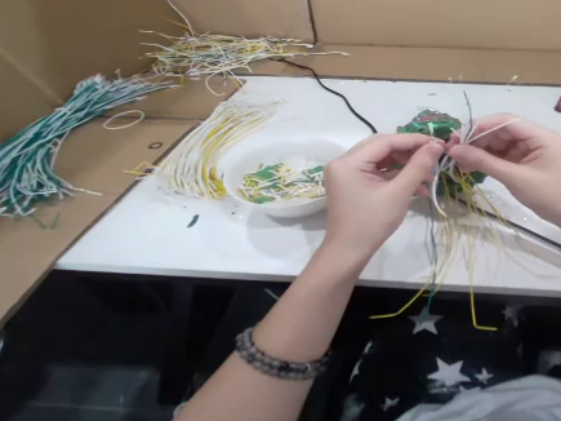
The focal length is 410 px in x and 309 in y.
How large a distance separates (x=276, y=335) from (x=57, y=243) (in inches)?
9.19

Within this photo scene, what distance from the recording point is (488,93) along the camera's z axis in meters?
0.51

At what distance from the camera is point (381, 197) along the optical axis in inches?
11.00

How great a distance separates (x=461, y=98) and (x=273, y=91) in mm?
279

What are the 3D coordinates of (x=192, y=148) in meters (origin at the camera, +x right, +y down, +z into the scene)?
(-0.096, -0.092, 0.492)

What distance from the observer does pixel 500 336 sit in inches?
16.45

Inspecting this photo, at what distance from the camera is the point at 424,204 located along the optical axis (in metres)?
0.38

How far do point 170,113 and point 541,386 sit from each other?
578mm

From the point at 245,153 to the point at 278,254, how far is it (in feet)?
0.53

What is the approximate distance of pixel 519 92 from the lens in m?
0.50

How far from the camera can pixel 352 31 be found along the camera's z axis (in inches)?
26.85

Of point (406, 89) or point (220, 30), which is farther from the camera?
point (220, 30)

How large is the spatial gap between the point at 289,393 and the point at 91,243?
23.6cm

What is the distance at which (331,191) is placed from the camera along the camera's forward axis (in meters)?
0.30

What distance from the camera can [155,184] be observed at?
462 millimetres

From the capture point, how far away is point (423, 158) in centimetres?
27.7

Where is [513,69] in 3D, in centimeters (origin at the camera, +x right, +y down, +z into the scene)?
(36.0, -28.9, 54.1)

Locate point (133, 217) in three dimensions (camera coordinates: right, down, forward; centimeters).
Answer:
(-12.8, 0.3, 44.6)

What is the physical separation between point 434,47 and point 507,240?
54.5 cm
